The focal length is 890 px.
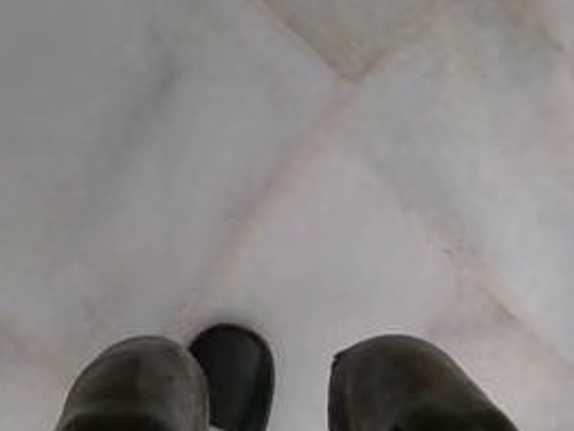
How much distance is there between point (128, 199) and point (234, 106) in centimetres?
9.9

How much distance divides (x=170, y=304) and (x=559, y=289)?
28.0 centimetres

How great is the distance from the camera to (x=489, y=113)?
0.648 m

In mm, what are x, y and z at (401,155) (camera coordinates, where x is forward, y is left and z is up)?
(641, -79, 40)

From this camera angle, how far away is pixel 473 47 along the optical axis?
0.650 m

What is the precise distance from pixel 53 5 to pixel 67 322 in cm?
22.4

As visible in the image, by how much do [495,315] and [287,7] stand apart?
0.867 ft

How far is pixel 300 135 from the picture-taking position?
636 millimetres

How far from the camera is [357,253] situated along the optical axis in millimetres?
634

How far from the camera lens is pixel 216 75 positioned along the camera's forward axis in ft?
2.082

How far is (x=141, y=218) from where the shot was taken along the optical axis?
62.5 centimetres

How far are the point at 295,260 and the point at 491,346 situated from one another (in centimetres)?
15.5

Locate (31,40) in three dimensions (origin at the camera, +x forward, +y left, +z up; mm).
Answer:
(628, 182, 122)

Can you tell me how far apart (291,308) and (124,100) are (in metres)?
0.190

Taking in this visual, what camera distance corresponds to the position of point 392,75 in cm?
64.4

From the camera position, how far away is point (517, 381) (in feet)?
2.107

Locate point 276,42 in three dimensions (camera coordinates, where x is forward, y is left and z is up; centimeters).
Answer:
(63.9, 1.0, 11.9)

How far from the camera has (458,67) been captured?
0.648 meters
